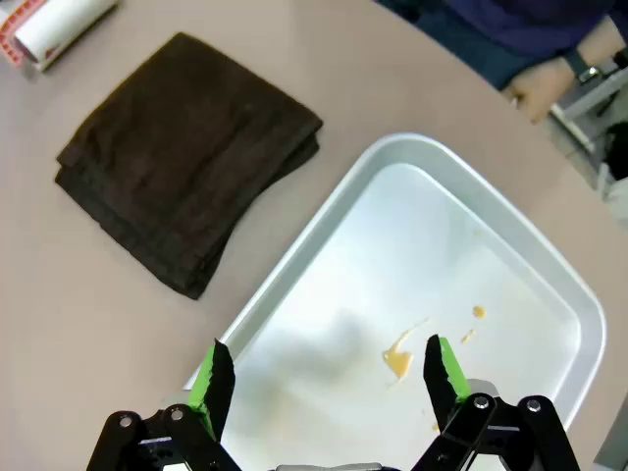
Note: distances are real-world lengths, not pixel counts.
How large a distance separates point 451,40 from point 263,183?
0.315 m

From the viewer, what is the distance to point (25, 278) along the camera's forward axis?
221mm

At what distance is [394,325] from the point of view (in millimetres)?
255

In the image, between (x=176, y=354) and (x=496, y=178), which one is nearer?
(x=176, y=354)

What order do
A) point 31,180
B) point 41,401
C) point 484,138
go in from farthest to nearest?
point 484,138
point 31,180
point 41,401

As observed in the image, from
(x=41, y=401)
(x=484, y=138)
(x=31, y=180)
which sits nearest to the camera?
(x=41, y=401)

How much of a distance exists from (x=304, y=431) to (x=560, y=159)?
358 mm

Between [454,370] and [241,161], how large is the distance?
202 millimetres

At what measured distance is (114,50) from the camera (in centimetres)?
26.1

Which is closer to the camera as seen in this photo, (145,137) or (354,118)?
(145,137)

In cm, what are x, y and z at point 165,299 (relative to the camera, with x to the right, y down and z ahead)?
(-10.5, 4.0, 23.7)

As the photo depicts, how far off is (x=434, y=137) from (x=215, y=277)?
0.692 feet

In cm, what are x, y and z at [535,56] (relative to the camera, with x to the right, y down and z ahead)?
(27.2, -23.0, 33.8)

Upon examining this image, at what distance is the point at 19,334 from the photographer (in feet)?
0.699

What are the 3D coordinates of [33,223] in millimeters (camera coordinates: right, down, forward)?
(-230, -16, 229)

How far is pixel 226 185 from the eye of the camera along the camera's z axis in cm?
24.6

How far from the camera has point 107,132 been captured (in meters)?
0.243

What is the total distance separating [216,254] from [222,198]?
39 millimetres

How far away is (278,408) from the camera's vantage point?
23.3 centimetres

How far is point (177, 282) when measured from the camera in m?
0.233

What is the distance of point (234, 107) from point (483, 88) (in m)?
0.240

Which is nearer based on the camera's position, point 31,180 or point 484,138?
point 31,180

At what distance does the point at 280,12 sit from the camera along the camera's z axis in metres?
0.289
